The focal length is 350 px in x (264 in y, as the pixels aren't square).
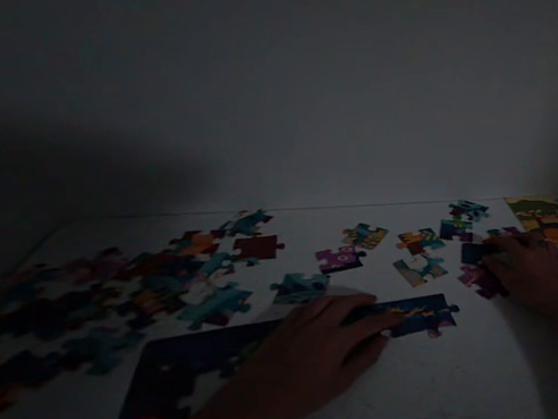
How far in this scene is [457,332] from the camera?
30.9cm

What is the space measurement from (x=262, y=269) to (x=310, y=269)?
5.0cm

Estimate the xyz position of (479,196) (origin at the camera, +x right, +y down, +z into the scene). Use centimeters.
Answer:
(28.3, -2.5, 46.8)

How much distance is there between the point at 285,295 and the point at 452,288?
17.6 centimetres

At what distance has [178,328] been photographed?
39.7 centimetres

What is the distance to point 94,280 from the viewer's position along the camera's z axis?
0.485m

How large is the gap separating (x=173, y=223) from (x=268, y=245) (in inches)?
5.49

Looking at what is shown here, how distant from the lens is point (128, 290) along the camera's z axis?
0.456 meters

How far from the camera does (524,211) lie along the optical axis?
431 mm

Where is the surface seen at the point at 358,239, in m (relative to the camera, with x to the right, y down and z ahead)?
(0.093, 0.051, 0.449)

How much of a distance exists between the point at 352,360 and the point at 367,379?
0.028m

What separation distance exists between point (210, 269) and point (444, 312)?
0.855 feet

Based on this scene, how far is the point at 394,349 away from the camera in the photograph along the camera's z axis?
314 mm

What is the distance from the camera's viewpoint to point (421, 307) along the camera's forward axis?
341 millimetres

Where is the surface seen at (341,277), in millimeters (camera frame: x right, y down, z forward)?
(66, 101, 404)

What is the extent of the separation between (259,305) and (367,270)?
11.5cm

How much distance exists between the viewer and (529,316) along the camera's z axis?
0.277 m

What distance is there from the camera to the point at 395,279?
383mm
